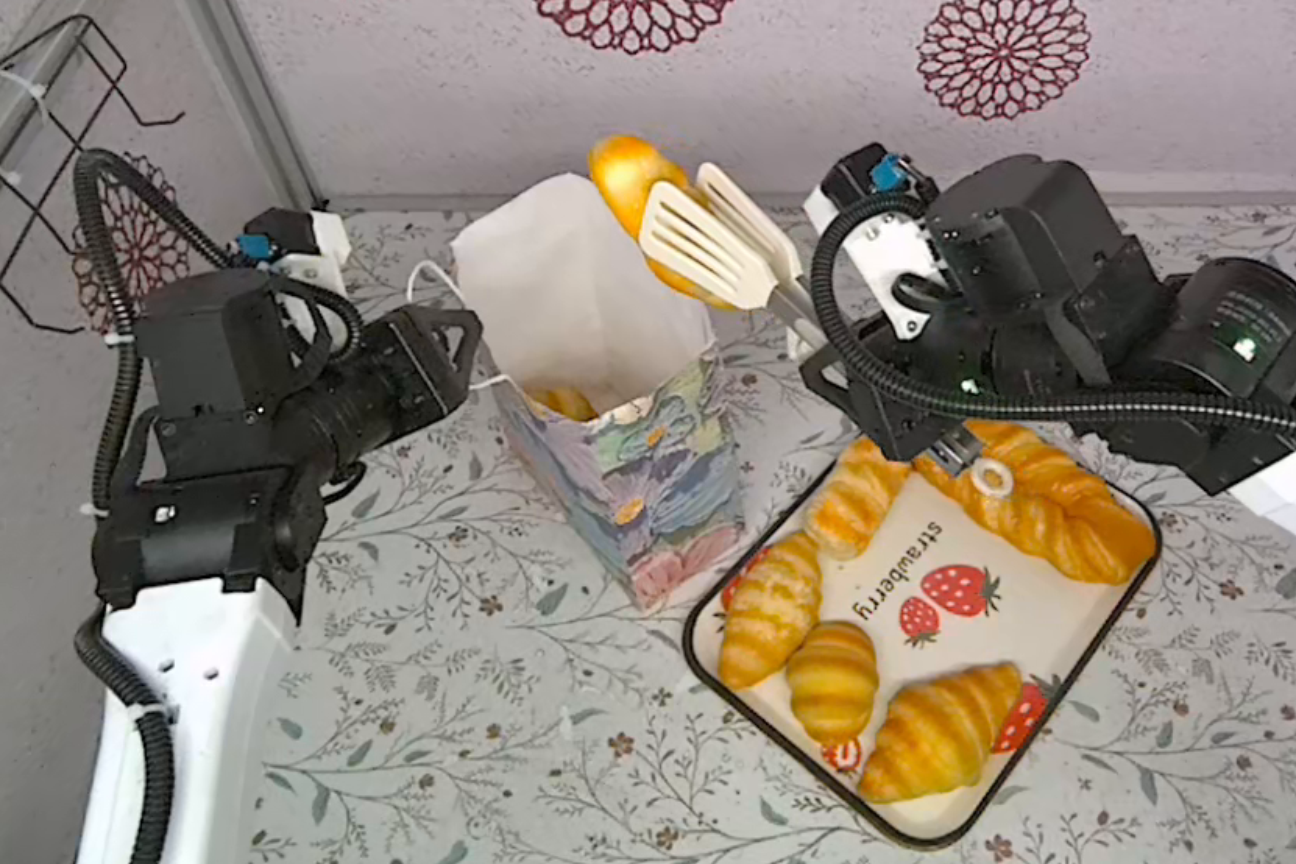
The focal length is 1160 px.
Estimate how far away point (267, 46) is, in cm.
112.1
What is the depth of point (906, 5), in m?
1.113
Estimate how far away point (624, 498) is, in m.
0.819
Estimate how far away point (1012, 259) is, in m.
0.476
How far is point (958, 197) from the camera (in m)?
0.487
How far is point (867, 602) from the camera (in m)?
0.948
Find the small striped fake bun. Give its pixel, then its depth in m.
(832, 672), 0.870 m
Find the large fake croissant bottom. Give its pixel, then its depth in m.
(934, 736), 0.830 m
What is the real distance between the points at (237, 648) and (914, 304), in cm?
32.5
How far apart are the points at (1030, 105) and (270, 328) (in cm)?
83.8
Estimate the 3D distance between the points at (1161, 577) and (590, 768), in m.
0.482
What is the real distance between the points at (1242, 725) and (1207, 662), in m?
0.053
